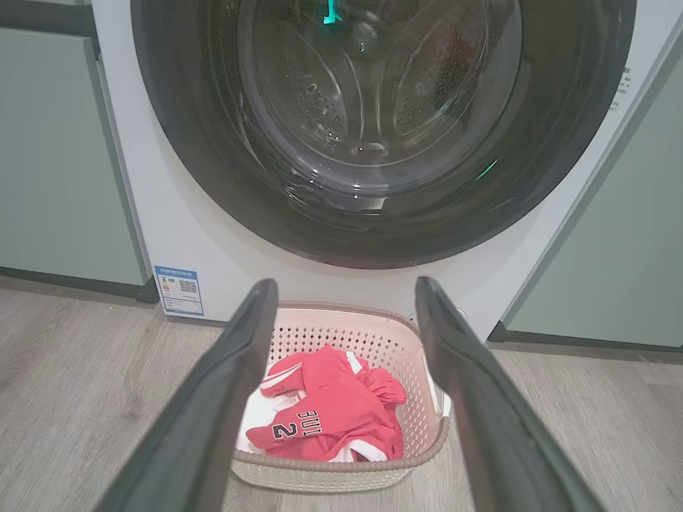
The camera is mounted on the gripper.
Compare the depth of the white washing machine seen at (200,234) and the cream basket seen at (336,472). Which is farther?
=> The white washing machine.
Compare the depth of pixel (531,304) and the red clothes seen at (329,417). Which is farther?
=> Pixel (531,304).
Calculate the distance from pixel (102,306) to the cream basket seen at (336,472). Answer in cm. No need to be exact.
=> About 60 cm.
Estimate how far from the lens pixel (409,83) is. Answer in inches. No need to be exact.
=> About 17 in.
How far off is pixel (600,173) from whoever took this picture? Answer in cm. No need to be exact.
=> About 47 cm.
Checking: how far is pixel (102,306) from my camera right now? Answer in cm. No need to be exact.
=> About 71 cm.
